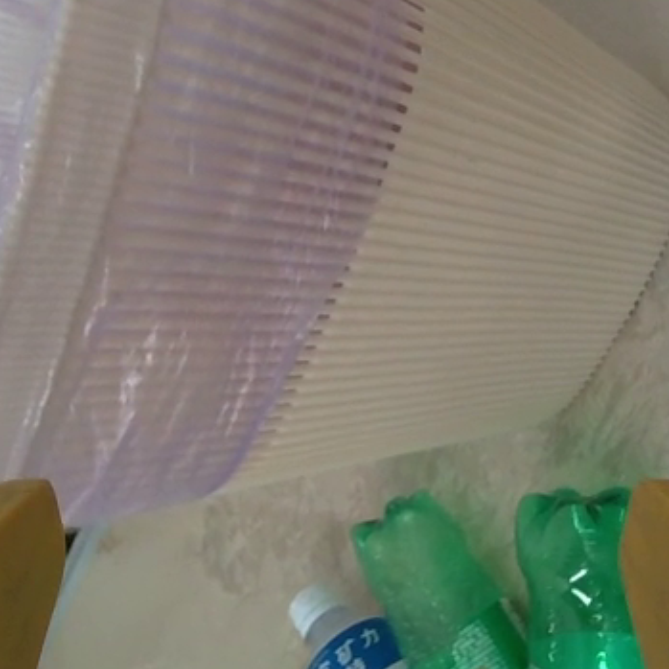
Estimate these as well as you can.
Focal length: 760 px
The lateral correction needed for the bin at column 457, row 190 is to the right.
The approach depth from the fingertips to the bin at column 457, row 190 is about 5.9 inches.
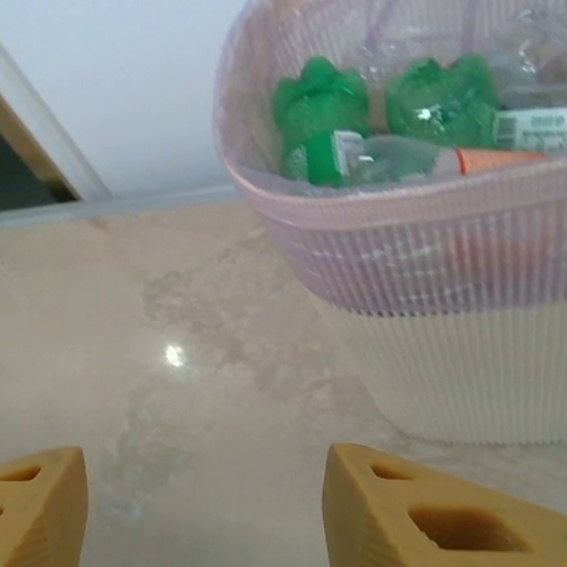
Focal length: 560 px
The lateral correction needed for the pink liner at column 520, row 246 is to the right.
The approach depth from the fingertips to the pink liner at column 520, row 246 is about 5.7 inches.
